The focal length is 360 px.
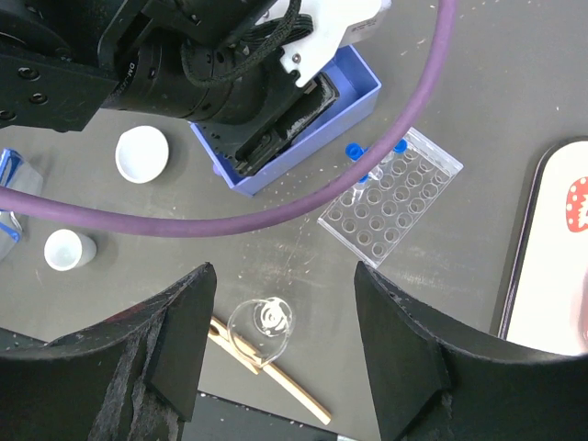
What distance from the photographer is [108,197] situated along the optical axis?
1.415 ft

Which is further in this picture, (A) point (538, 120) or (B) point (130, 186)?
(B) point (130, 186)

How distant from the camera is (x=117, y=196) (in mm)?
430

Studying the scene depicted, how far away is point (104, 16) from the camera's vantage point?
0.132 metres

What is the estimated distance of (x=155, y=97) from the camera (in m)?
0.178

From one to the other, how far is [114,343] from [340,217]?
0.333m

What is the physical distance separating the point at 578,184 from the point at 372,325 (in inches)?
14.15

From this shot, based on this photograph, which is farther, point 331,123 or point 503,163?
point 503,163

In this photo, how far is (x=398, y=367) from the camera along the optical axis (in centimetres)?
9.2

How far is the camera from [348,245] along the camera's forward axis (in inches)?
15.19

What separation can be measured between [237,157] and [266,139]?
0.026 m

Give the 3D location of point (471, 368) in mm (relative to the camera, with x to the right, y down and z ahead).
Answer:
(27, 22, 55)

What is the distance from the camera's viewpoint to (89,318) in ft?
1.386

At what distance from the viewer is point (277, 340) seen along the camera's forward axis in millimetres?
390

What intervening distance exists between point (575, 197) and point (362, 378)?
0.929 feet

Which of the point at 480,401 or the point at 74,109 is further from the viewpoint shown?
the point at 74,109

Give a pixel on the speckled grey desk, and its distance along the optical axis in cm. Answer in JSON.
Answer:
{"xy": [478, 73], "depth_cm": 38.4}

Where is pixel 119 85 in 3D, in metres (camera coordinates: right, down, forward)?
(-0.078, -0.061, 0.159)
